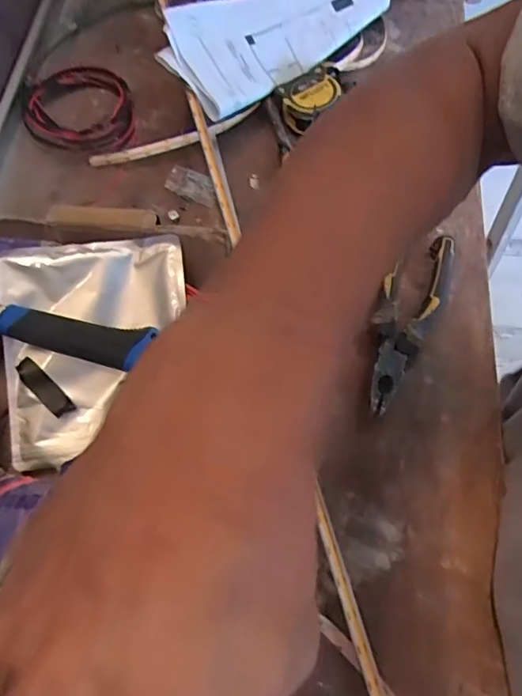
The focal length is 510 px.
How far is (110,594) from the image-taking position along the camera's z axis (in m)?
0.12

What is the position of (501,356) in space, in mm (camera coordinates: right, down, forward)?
(636, 22, 1355)

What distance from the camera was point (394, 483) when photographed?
1.412 feet

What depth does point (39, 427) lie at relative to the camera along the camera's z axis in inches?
16.71

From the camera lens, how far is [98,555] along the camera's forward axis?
0.406ft

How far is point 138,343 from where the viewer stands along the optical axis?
0.43 m

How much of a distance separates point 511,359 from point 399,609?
1132mm

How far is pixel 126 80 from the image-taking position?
1.995ft

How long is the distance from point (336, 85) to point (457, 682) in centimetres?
56.9

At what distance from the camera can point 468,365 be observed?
0.47 metres

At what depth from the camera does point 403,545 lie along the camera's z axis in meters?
0.41

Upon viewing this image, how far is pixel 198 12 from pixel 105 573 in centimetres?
57.9

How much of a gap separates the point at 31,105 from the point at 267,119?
0.27m

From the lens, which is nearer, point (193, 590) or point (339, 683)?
point (193, 590)

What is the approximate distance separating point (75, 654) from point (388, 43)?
2.416 ft

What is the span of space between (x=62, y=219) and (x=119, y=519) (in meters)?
0.39

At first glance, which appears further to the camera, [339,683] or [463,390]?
[463,390]

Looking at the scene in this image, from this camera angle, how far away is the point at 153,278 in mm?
456

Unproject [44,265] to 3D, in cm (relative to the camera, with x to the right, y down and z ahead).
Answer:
(-18.4, -7.0, 43.7)

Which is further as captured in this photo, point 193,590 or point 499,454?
point 499,454

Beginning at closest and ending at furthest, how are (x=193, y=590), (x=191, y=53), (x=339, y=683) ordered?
(x=193, y=590) < (x=339, y=683) < (x=191, y=53)

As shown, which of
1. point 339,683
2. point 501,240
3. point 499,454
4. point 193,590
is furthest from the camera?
point 501,240

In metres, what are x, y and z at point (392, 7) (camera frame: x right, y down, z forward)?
(0.166, -0.429, 0.646)
